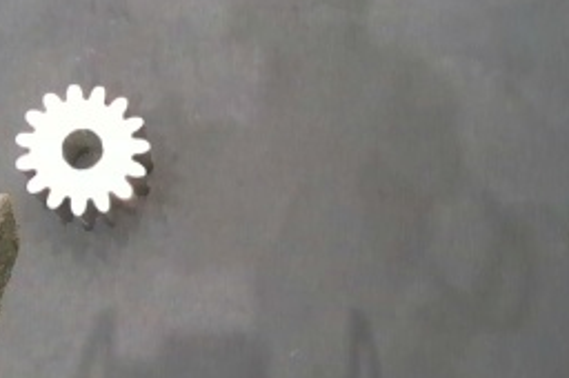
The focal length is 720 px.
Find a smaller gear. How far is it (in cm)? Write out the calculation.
Position in the image: (87, 163)
Edges: (41, 109), (133, 200)
Size in the image = √((133 - 41)² + (200 - 109)²) = 129 px
True size ≈ 4.9 cm
Depth = focal length · true size / size in the image = 720 · 4.9 / 129 = 27.3 cm
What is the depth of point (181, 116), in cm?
30.6
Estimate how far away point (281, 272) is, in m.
0.301
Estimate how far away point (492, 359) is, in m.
0.302
